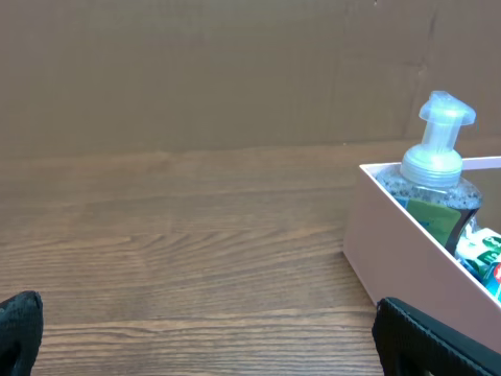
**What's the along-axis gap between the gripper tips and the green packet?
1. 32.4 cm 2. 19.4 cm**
2.

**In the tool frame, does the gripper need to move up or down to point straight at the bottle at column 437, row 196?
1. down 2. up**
1.

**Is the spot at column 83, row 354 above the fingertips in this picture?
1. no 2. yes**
1.

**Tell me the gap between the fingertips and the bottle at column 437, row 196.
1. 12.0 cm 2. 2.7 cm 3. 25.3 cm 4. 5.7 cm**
3.

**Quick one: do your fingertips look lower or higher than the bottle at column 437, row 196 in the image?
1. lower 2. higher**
1.

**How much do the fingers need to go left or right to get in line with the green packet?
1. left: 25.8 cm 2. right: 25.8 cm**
2.

